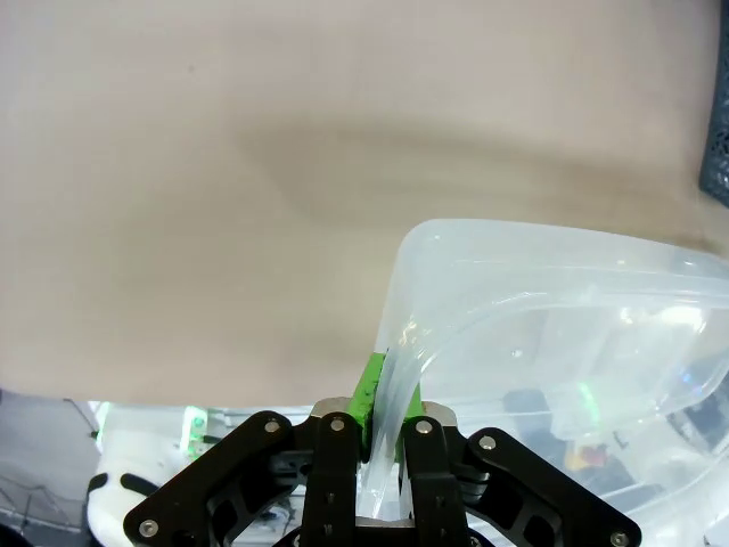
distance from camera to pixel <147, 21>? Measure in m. It's roughly 0.229 m from the lens.
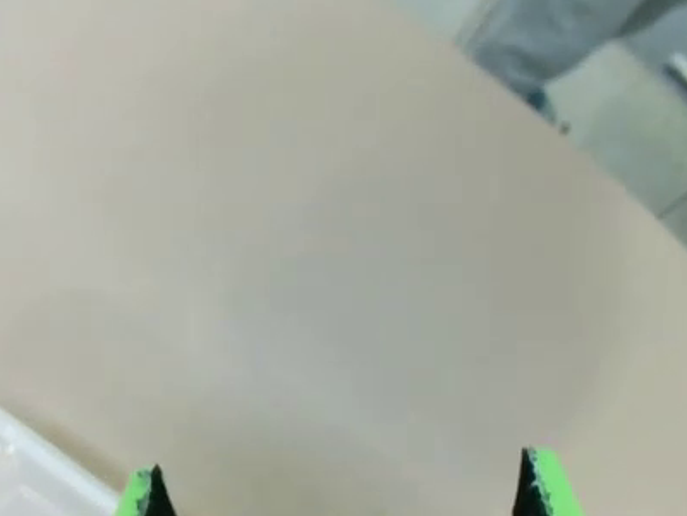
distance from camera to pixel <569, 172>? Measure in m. It's roughly 0.459 m from the lens.
